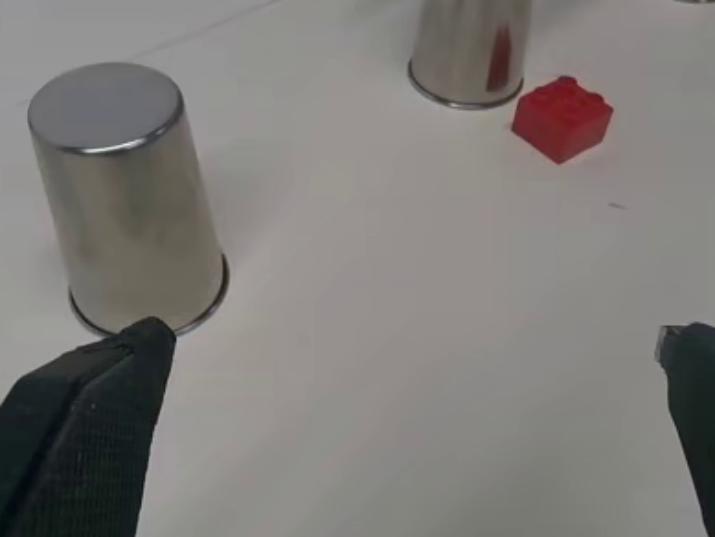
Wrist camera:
distance from point (133, 262) to point (228, 34)?
a: 40.3 cm
b: 18.5 cm

b

In this picture, how far from the camera is point (543, 98)?
a: 49.1 cm
b: 31.7 cm
c: 20.5 cm

b

For my depth test, please say which of point (561, 34) and point (118, 405) is the farther object.
a: point (561, 34)
b: point (118, 405)

a

Estimate the camera's range to point (228, 34).
a: 37.3 cm
b: 56.2 cm

a

Measure the straight-line distance from point (543, 98) to point (375, 102).
a: 3.4 cm
b: 7.6 cm
c: 11.4 cm
d: 5.1 cm

b

Ranking point (375, 102) and point (133, 262) by distance from the camera, which comes out farther?
a: point (375, 102)
b: point (133, 262)

a

Tell me the distance between point (561, 34) and point (72, 330).
a: 58.8 cm
b: 6.9 cm
c: 28.8 cm
d: 14.1 cm

c

